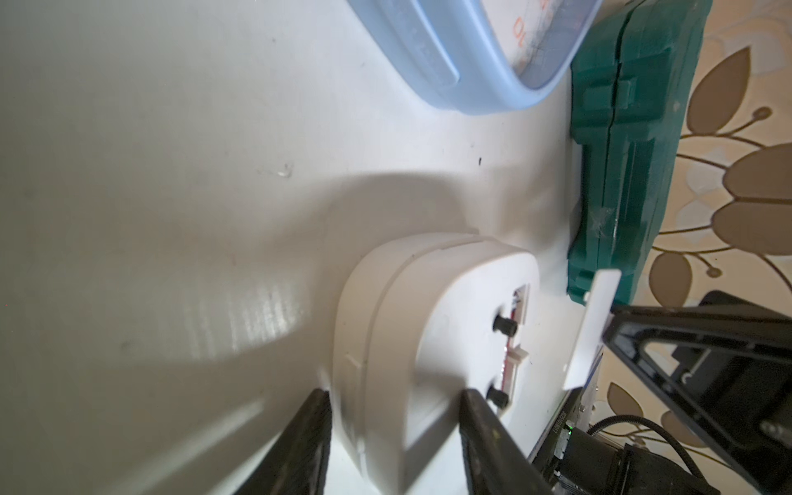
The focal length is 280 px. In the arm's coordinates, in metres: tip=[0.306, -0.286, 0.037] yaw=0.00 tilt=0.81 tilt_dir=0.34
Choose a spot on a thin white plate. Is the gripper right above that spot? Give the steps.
Thin white plate: at (593, 326)
Where the gripper would land: (395, 404)
Error right in the image ≈ 0.114 m
Error up in the image ≈ -0.001 m
Image right, in the arm's axes = (cos(yaw), sin(yaw)) = (cos(0.00), sin(0.00)) = (1.000, 0.000)
Image up, in the arm's axes = (-sin(yaw), cos(yaw)) = (0.000, 1.000)
Move = error right × image right + error up × image up = 0.114 × (1.000, 0.000) + (-0.001) × (0.000, 1.000) = (0.114, -0.001) m
New position = tip + move = (0.306, -0.286) + (0.114, -0.001) = (0.420, -0.287) m
Distance to move = √(0.114² + (-0.001)²) = 0.114 m
Lined up (within 0.02 m)? 0.114 ≥ 0.02, so no
